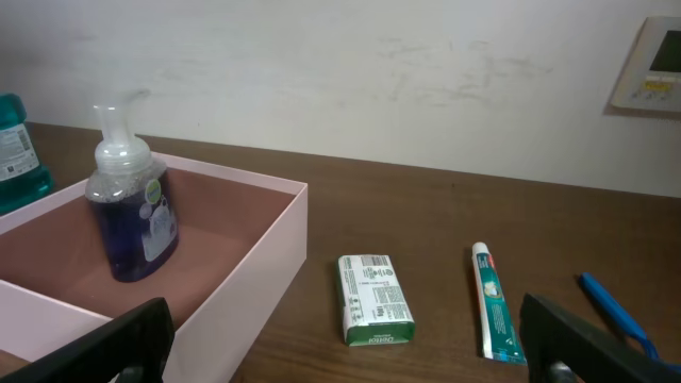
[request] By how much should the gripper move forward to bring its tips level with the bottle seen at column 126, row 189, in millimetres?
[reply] 195 mm
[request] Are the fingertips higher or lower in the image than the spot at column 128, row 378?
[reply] higher
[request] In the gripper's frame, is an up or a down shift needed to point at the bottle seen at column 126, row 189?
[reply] down
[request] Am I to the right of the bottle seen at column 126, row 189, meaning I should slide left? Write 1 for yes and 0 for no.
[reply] 1
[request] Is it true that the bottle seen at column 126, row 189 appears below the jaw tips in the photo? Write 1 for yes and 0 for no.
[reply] 0
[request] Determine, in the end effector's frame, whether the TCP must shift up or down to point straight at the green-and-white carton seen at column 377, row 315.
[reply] down
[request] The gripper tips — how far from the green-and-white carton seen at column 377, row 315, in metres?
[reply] 0.20 m
